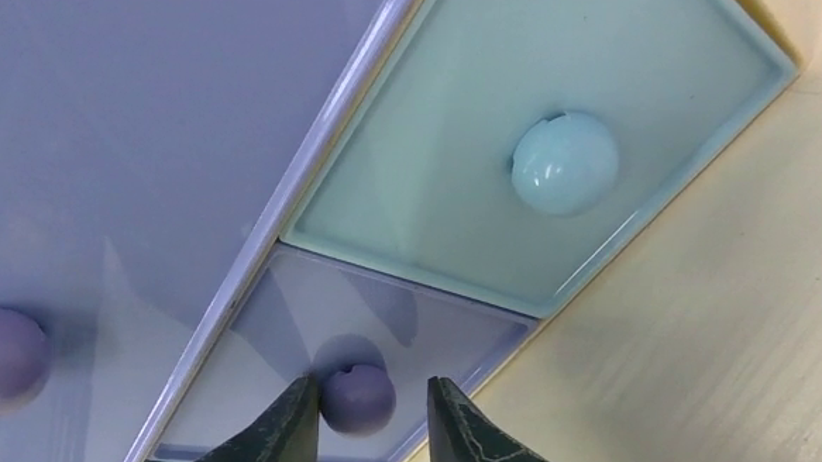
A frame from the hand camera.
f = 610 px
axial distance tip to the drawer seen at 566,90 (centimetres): 1.7
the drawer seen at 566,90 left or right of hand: right
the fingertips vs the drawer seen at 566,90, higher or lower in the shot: lower
